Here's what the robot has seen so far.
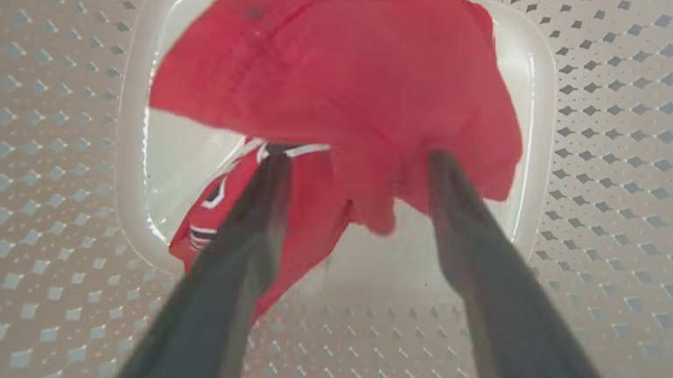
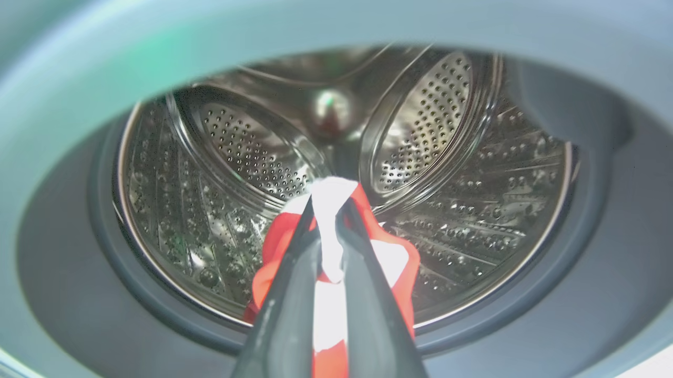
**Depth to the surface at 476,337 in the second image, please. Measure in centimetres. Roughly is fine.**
24

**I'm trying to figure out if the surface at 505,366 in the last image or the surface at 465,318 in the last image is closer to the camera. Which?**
surface at 505,366 in the last image

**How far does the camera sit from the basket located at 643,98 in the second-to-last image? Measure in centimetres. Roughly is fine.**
20

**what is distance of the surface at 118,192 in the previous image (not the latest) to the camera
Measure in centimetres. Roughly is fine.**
25

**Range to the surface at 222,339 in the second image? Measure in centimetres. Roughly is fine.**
22

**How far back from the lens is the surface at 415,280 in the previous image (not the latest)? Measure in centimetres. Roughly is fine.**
28

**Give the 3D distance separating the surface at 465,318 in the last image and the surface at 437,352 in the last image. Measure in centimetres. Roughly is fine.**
4

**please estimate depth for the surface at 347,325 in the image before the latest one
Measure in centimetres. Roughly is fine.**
25

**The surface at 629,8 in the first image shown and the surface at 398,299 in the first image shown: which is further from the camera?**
surface at 398,299 in the first image shown

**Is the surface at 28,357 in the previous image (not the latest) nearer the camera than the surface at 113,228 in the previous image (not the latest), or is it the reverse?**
surface at 28,357 in the previous image (not the latest)

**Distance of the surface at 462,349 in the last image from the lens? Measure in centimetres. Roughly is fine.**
24

